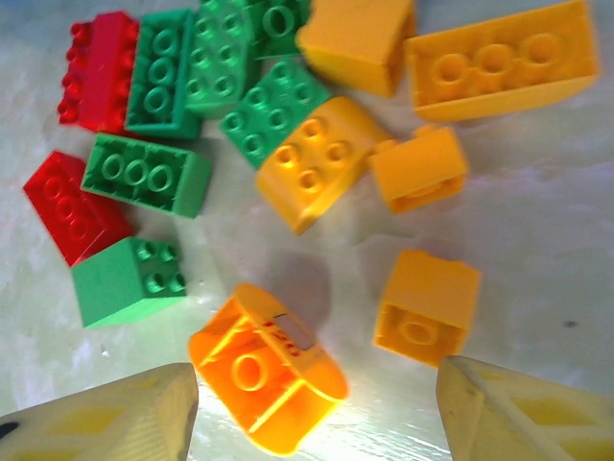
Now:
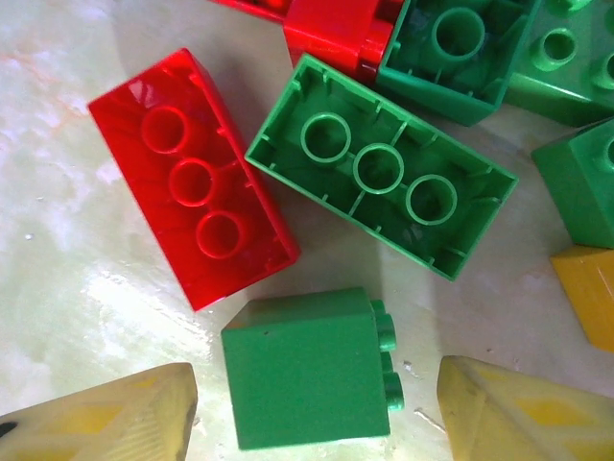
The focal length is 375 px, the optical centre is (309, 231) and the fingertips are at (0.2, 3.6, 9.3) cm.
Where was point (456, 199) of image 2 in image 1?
[171, 174]
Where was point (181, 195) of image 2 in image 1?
[60, 215]
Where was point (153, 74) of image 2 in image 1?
[44, 165]
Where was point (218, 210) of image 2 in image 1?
[75, 217]
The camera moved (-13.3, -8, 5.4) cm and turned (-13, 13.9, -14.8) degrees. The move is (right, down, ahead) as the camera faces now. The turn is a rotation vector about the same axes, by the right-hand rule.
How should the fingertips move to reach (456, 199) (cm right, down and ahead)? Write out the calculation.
Same point in image 1: (171, 174)
Lens distortion: small
Without the rotation = (171, 174) rotated by (13, -13.9, 14.8) degrees = (76, 13)
Parallax in x = 76 − 456 = -380 px
Pixels from centre = 76 − 309 = -233 px
Depth = (focal length × move right − pixels from centre × move ahead) / parallax = (375 × (-13.3) − (-233) × 5.4) / (-380) = (-4987.5 − (-1258.2)) / (-380) = -3729.3 / (-380) = 9.8 cm
Right of the camera = (x − centre x) × depth / focal length = (456 − 309) × 9.8 / 375 = 3.8 cm
Down from the camera = (y − centre y) × depth / focal length = (199 − 231) × 9.8 / 375 = -0.8 cm
From the fingertips = (right, down, depth) − fingertips = (3.8, -0.8, 9.8) − (0.2, 3.6, 9.3) = (3.6, -4.4, 0.5) cm
Is that point where the fingertips would close? no
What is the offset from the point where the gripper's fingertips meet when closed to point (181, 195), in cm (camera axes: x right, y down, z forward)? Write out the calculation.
Same point in image 1: (60, 215)
Lens distortion: small
Without the rotation = (60, 215) rotated by (13, -13.9, 14.8) degrees = (-93, 15)
Parallax in x = -93 − 181 = -274 px
Pixels from centre = -93 − 309 = -402 px
Depth = (focal length × move right − pixels from centre × move ahead) / parallax = (375 × (-13.3) − (-402) × 5.4) / (-274) = (-4987.5 − (-2170.8)) / (-274) = -2816.7 / (-274) = 10.3 cm
Right of the camera = (x − centre x) × depth / focal length = (181 − 309) × 10.3 / 375 = -3.5 cm
Down from the camera = (y − centre y) × depth / focal length = (195 − 231) × 10.3 / 375 = -1.0 cm
From the fingertips = (right, down, depth) − fingertips = (-3.5, -1.0, 10.3) − (0.2, 3.6, 9.3) = (-3.7, -4.6, 1.0) cm
Is that point where the fingertips would close? no
